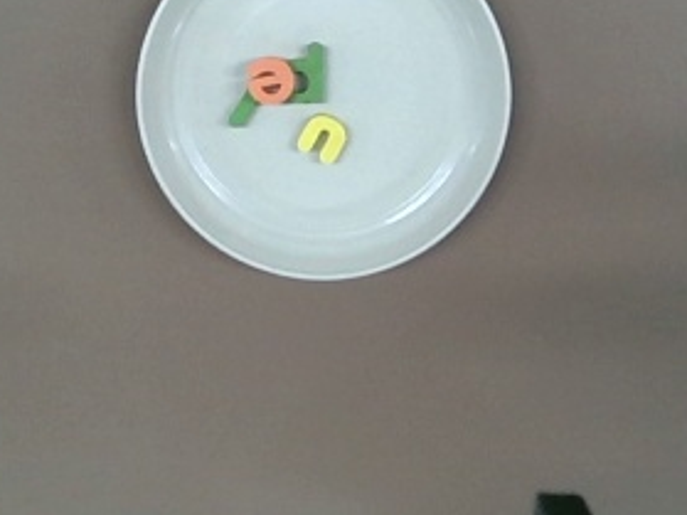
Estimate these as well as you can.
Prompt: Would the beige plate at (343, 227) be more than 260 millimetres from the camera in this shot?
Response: yes

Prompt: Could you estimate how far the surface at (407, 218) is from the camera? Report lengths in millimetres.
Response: about 536 millimetres

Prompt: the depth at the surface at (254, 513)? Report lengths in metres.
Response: about 0.609 metres

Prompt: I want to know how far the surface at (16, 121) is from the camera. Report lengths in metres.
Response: about 0.525 metres

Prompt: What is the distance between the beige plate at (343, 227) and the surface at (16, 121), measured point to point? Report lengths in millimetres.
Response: about 193 millimetres

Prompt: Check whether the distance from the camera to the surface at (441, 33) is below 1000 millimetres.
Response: yes

